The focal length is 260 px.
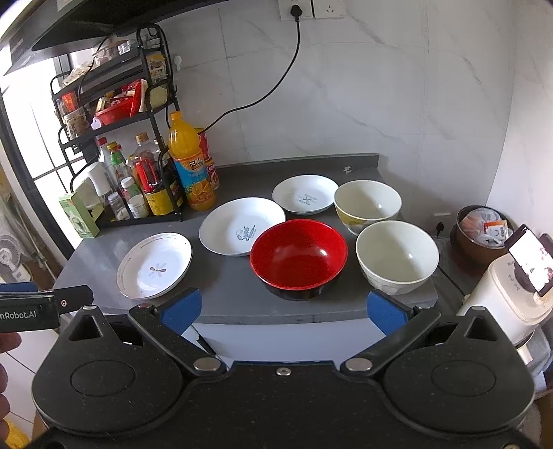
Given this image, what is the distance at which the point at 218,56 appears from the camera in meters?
0.57

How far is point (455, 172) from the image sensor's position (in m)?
0.77

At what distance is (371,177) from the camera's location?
73.6 centimetres

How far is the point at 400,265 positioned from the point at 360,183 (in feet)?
0.75

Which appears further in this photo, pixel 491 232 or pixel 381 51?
pixel 491 232

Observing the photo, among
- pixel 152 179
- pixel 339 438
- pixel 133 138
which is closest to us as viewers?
pixel 339 438

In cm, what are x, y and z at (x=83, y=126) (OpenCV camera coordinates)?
(-64.6, -32.5, 58.7)

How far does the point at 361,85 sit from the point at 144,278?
0.76 meters

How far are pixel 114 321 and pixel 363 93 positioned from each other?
0.76 metres

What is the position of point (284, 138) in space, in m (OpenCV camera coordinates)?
(0.003, -0.269, 0.742)

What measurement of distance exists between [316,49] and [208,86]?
12.59 inches

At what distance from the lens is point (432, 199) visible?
857 mm

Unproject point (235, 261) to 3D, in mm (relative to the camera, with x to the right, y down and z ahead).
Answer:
(-101, 74, 537)

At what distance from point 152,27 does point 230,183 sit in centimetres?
55.0

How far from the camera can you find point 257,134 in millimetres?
737

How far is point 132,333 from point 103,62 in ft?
2.46

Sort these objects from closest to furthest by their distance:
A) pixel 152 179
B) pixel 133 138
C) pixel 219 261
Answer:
pixel 219 261, pixel 152 179, pixel 133 138

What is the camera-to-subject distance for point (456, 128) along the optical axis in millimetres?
663

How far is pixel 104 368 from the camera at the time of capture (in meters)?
0.04

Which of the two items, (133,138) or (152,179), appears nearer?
(152,179)

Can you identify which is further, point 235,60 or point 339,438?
point 235,60

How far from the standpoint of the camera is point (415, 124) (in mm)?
679

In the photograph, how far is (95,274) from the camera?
550 mm
